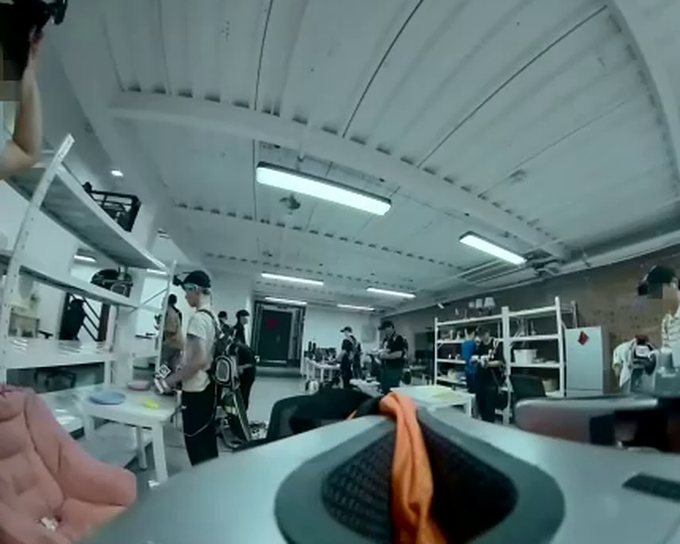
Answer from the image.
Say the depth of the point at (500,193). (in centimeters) 221.4
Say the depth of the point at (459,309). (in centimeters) 453.1
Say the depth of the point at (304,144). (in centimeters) 188.8
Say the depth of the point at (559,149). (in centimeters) 141.7
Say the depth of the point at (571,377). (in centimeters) 209.1
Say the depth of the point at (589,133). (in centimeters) 114.0
